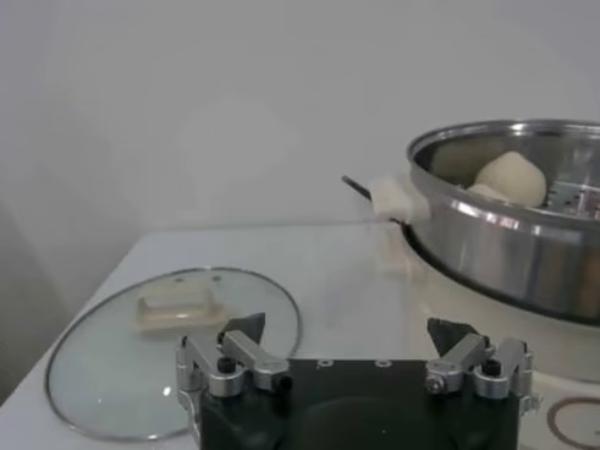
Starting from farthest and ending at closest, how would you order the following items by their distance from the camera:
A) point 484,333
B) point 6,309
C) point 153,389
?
point 6,309 → point 153,389 → point 484,333

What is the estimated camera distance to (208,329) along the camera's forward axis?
478 millimetres

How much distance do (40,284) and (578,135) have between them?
2.985ft

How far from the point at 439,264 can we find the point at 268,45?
0.434 meters

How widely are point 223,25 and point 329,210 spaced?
13.31 inches

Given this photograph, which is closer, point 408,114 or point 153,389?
point 153,389

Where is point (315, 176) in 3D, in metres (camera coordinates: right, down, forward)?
(0.028, -0.083, 0.692)

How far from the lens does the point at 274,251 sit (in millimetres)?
661

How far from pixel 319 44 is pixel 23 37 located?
42.0cm

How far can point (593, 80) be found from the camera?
60.4 cm

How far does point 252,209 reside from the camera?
72.3 centimetres

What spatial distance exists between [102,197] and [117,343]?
0.314 m

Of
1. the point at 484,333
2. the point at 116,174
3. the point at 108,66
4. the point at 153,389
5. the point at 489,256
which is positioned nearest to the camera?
the point at 489,256

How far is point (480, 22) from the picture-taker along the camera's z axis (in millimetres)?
569

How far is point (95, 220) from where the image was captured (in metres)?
0.730

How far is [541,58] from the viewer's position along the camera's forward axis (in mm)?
590

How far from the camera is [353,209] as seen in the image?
0.722m

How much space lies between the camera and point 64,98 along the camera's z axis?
2.073 ft

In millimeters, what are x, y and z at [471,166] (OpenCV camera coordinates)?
(196, -66, 448)

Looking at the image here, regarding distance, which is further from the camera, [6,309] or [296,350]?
[6,309]

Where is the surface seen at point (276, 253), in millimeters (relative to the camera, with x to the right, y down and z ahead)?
(-36, 46, 653)

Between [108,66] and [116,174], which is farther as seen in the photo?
[116,174]

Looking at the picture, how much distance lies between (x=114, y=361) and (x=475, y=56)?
0.639 metres
